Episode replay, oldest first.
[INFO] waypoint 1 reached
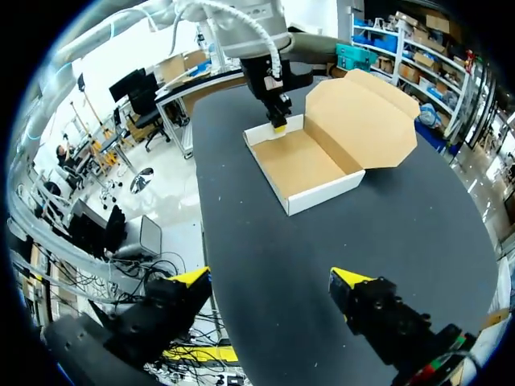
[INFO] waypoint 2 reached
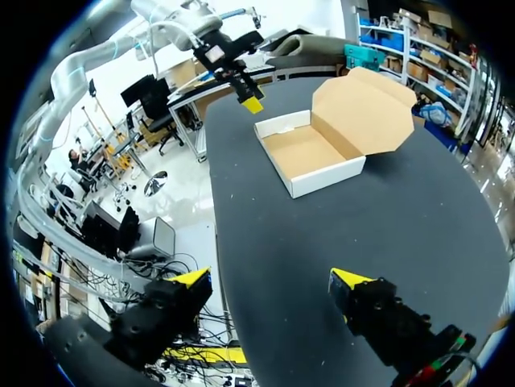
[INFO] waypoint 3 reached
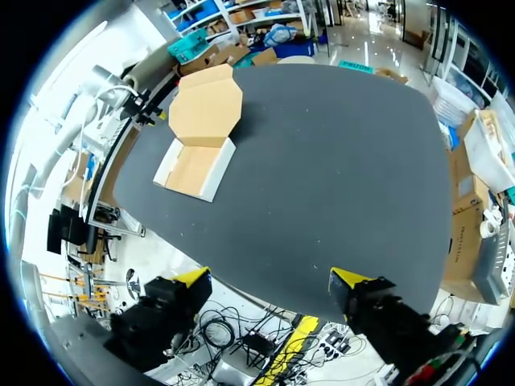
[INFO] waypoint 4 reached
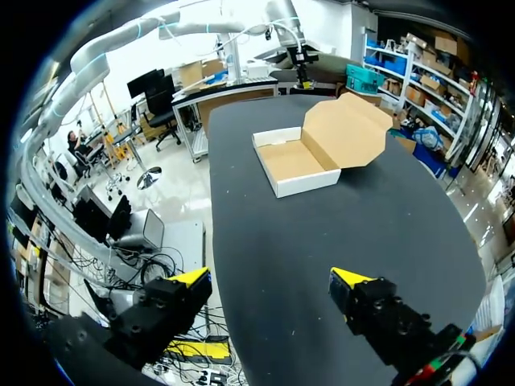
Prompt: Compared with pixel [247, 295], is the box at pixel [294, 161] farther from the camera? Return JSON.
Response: {"answer": true}

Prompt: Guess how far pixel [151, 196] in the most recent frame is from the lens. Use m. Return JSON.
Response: {"answer_m": 1.465}

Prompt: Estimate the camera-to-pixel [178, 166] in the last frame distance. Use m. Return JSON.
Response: {"answer_m": 1.711}

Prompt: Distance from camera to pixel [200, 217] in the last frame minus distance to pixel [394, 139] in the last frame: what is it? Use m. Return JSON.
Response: {"answer_m": 0.759}

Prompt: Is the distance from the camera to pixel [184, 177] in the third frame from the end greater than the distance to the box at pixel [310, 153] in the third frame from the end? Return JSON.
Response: {"answer": true}

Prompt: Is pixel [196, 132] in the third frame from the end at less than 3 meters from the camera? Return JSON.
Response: {"answer": true}

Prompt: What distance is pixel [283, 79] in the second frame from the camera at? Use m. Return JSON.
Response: {"answer_m": 1.656}

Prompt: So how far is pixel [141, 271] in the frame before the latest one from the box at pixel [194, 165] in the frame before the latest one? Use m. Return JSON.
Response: {"answer_m": 1.732}

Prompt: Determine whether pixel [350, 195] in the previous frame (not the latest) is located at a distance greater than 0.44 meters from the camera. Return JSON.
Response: {"answer": false}

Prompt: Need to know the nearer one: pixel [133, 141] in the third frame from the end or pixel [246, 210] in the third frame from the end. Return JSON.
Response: {"answer": "pixel [246, 210] in the third frame from the end"}

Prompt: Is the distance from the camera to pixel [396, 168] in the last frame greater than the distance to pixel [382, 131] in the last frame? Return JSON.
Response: {"answer": true}

